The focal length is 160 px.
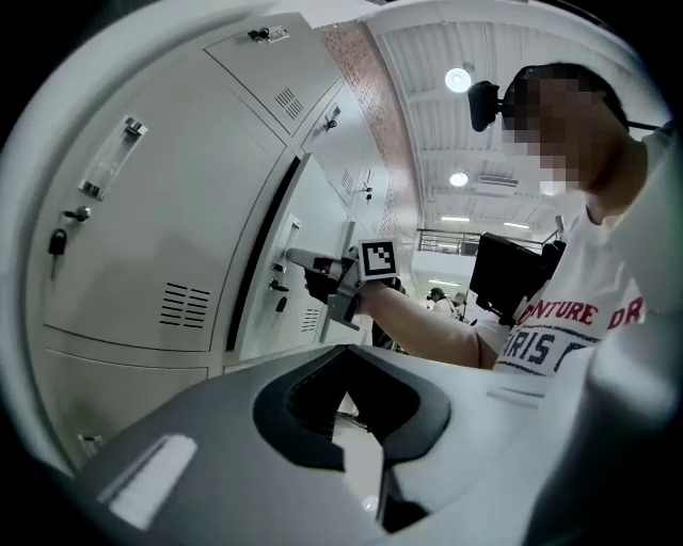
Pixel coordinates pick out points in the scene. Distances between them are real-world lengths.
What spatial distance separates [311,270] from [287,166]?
0.757 feet

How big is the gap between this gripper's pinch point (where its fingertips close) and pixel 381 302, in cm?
15.7

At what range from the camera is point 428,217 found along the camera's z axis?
18.748 feet

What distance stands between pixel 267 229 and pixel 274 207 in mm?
48

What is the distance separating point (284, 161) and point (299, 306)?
1.072ft

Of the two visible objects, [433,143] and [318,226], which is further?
[433,143]

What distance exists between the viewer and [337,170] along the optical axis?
1.452 feet

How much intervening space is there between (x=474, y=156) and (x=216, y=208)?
576.0cm

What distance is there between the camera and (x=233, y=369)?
24.3cm

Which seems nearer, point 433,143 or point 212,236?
point 212,236

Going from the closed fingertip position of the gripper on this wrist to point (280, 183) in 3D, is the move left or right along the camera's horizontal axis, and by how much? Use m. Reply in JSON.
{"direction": "left", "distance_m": 0.132}

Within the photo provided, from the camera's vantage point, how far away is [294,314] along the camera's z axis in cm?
36.5

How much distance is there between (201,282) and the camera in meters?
0.194

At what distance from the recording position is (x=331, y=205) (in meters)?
0.431

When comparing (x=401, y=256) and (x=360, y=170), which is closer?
(x=360, y=170)

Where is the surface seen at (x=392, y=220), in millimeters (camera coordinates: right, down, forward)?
(803, -824, 2445)

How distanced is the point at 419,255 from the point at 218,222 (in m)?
5.267

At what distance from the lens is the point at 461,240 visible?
4414mm

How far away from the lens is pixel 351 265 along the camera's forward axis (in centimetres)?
24.8

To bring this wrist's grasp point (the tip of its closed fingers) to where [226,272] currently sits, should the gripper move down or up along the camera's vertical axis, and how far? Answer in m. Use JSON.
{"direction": "up", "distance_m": 0.052}

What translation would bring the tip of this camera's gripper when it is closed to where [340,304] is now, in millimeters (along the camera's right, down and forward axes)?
(-9, 0, 145)

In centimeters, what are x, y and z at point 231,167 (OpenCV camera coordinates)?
(-17.7, -16.6, 20.1)

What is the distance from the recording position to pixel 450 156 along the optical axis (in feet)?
11.543

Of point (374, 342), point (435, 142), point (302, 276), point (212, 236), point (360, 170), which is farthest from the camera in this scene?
point (435, 142)

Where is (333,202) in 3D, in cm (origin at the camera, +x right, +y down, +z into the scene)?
(-2.4, -20.0, 44.1)

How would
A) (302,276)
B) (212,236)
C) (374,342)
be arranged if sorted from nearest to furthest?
(212,236), (302,276), (374,342)

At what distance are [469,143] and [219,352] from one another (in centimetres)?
558.6
